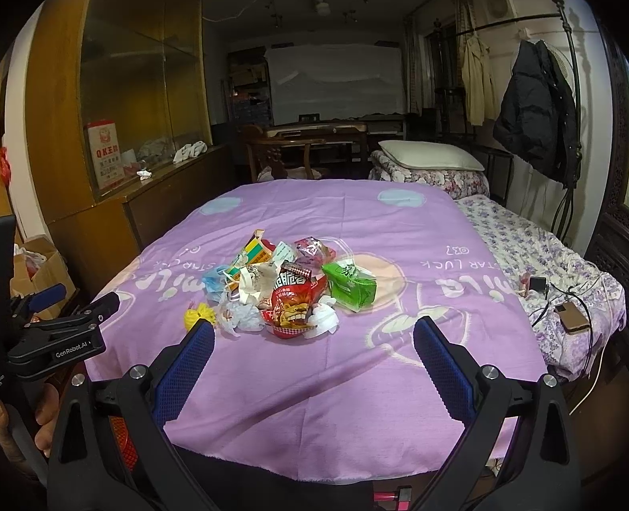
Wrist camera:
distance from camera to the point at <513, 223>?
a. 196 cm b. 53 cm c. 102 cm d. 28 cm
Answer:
c. 102 cm
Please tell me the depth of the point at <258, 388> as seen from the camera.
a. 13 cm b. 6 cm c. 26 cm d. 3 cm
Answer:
c. 26 cm
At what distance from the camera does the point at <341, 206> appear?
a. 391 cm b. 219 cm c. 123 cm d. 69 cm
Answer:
d. 69 cm
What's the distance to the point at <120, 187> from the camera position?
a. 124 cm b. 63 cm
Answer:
b. 63 cm
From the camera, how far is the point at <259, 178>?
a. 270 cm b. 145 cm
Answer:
b. 145 cm
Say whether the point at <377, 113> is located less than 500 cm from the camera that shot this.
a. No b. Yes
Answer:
b. Yes
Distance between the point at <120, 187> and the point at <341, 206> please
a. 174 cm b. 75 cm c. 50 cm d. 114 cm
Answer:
b. 75 cm
